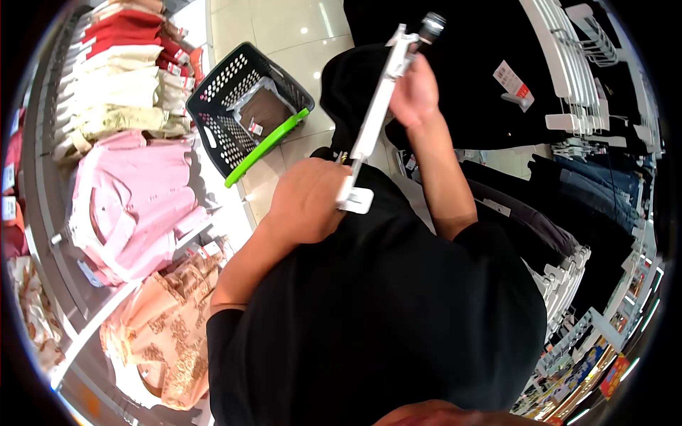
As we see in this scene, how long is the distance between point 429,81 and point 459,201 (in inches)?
7.51

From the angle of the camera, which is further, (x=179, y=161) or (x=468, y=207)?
(x=179, y=161)

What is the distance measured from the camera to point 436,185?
32.2 centimetres

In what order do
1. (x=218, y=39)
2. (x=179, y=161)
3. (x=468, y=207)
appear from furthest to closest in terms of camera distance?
(x=218, y=39) → (x=179, y=161) → (x=468, y=207)

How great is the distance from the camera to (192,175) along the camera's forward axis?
111.6 centimetres

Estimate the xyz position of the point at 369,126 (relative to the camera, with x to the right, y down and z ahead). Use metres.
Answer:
(0.030, -0.077, 0.193)

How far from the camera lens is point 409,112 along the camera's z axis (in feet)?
0.928

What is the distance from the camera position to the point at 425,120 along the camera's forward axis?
0.277m

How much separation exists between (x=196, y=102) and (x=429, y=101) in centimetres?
91.2

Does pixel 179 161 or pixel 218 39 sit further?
pixel 218 39

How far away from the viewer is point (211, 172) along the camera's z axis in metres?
1.163

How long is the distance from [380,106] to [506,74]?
0.890 feet

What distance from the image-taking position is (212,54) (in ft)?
3.219

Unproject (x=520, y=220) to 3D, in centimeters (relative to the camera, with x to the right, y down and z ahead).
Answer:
(47.0, 2.9, 41.8)

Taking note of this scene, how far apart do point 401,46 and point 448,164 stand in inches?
7.39

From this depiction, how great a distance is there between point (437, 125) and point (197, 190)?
132.7 centimetres

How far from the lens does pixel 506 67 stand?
222 mm

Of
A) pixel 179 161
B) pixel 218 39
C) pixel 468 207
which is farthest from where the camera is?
pixel 218 39

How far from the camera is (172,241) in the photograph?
56.3 centimetres

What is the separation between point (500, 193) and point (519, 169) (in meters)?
1.374

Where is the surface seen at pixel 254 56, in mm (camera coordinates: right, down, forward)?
(-377, -685, 754)

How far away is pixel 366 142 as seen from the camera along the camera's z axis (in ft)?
0.632
